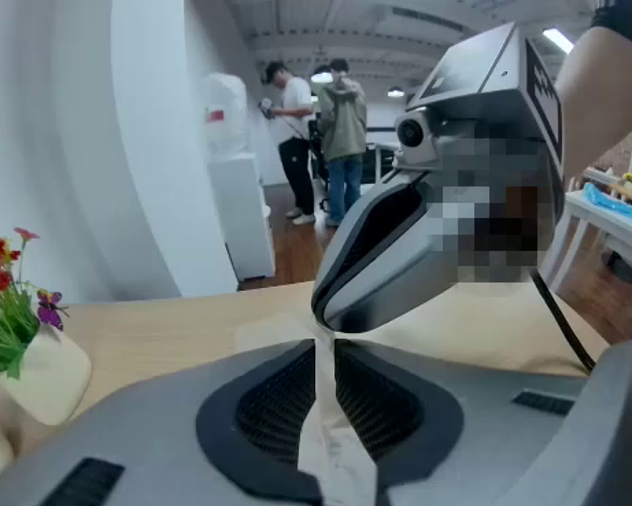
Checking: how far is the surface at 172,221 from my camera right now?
It's about 640 mm away.
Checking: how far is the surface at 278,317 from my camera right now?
It's about 224 mm away.
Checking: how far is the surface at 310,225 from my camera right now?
It's about 2262 mm away.
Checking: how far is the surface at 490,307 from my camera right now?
It's about 190 mm away.
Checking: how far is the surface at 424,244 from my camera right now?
It's about 93 mm away.
